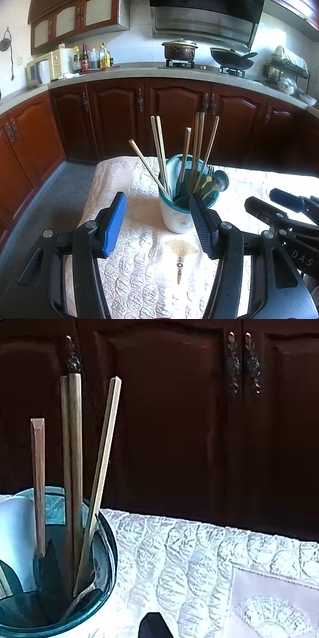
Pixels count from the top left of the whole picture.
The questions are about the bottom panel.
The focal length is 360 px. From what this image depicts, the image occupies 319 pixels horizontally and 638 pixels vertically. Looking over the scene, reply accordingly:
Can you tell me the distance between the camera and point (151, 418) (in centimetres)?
93.5

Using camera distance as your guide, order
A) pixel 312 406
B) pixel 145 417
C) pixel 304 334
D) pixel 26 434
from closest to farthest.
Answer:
pixel 304 334
pixel 312 406
pixel 145 417
pixel 26 434

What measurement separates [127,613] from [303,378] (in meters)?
0.691

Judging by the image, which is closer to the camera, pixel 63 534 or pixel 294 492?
pixel 63 534

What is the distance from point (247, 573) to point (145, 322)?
65.1 centimetres

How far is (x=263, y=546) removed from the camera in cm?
35.2

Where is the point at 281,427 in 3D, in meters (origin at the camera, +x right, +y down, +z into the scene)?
(0.309, -0.131, 0.861)

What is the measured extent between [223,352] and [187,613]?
2.101 ft

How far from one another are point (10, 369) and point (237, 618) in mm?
889

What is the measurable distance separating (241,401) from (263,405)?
0.054 m

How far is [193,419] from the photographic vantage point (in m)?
0.908

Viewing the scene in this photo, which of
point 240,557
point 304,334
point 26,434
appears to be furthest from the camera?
point 26,434

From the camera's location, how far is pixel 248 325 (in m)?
0.752

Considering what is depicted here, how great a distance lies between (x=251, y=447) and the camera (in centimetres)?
91.2

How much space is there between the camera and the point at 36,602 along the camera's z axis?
11.27 inches

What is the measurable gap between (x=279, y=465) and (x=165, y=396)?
339mm

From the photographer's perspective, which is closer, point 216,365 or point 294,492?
point 216,365

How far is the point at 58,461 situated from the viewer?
42.32 inches

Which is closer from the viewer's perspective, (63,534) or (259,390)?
(63,534)

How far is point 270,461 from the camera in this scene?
918 millimetres

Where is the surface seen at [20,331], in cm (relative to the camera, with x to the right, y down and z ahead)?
(-34.1, -40.4, 85.5)

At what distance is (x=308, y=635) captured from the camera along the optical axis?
0.308 meters

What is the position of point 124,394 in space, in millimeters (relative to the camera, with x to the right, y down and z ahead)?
(-82, -216, 913)
